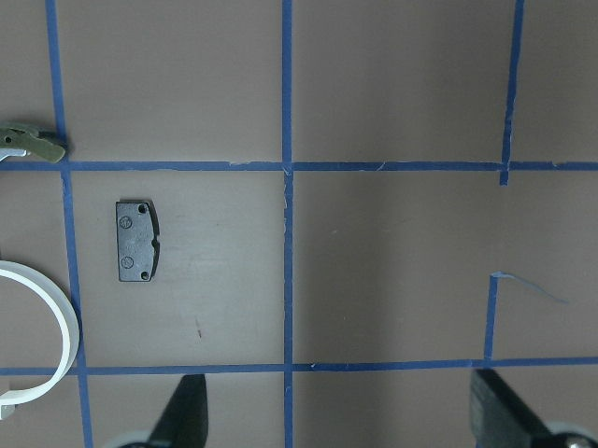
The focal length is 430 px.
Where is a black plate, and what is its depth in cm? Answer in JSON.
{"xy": [137, 239], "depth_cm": 47.4}
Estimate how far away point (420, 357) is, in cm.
52.1
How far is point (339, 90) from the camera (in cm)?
46.4
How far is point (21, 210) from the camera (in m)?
0.472
